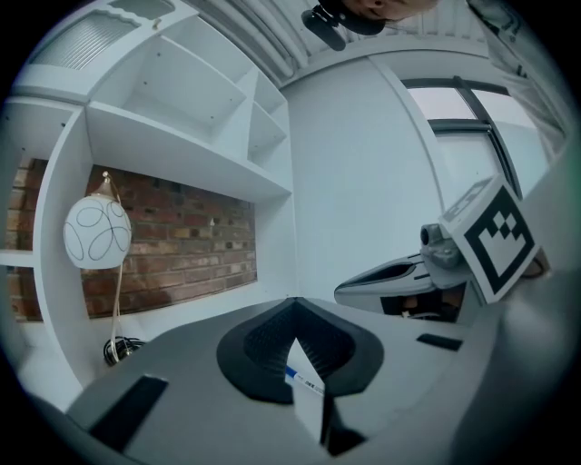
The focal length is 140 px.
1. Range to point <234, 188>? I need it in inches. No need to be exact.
roughly 20in
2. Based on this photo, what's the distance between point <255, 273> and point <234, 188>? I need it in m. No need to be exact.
roughly 0.50m
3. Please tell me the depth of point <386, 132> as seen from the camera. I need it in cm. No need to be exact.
roughly 64cm
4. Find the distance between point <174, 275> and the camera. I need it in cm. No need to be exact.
roughly 41cm
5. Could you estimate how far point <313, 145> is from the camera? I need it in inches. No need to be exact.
roughly 30in
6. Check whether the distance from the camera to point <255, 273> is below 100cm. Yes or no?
yes
